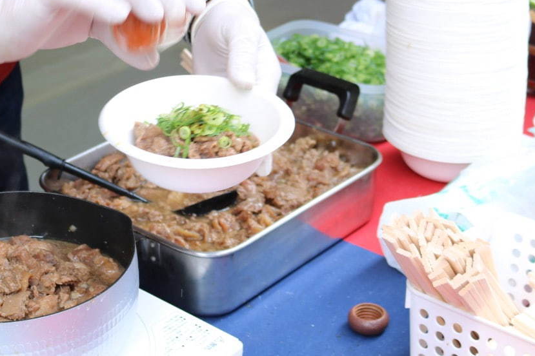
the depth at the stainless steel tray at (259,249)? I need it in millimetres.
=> About 1002 millimetres
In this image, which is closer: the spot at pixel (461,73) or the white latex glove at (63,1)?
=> The white latex glove at (63,1)
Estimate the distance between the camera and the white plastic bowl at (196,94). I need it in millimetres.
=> About 1065 millimetres
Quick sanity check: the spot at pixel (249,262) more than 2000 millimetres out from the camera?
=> No
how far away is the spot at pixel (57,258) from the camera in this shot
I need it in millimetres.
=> About 942 millimetres
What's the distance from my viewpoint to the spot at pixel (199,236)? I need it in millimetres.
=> About 1043 millimetres
